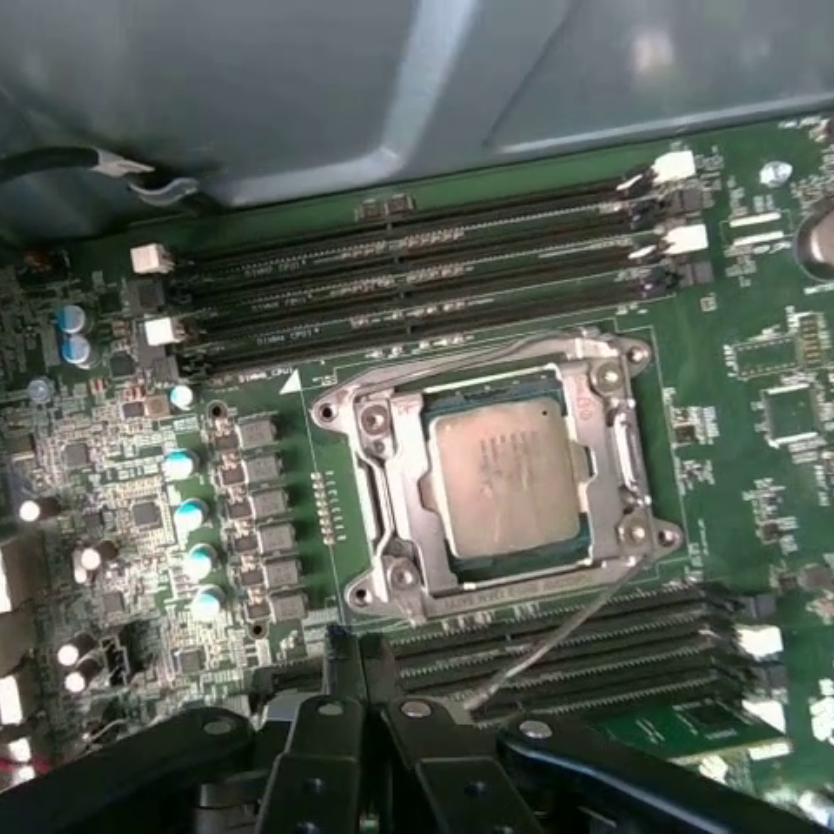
(1) How wide does the hand have to open to take the cpu at [508, 478], in cm? Number only.
Solution: 4.2
(2) In three-dimensional space, how far apart are the cpu at [508, 478] and the green motherboard at [794, 400], in cm? Number only.
Solution: 9.5
